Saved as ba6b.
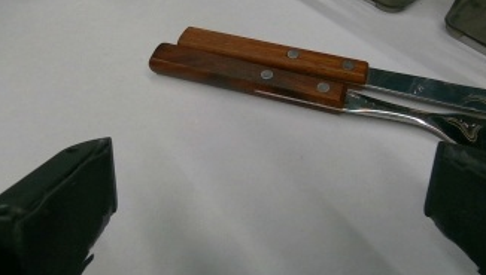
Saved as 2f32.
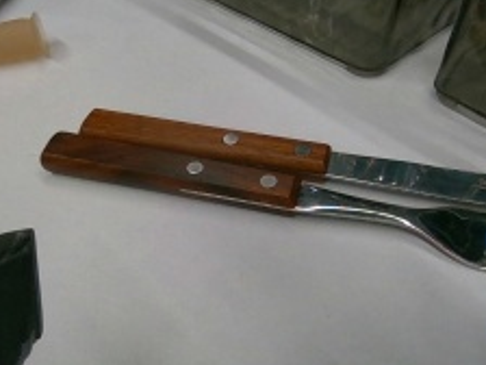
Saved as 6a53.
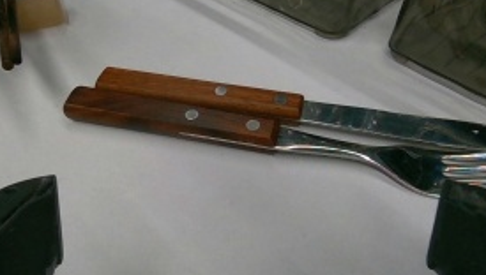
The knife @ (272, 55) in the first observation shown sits 15.8 cm from the camera.
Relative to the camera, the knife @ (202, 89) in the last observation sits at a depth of 17.3 cm.
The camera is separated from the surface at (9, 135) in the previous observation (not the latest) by 19.6 cm.
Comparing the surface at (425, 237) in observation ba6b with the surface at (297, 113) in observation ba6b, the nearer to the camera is the surface at (425, 237) in observation ba6b.
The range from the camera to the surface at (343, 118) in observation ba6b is 14.7 cm.
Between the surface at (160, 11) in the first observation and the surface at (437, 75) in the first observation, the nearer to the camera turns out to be the surface at (437, 75) in the first observation.
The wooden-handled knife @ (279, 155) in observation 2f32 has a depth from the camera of 16.9 cm.
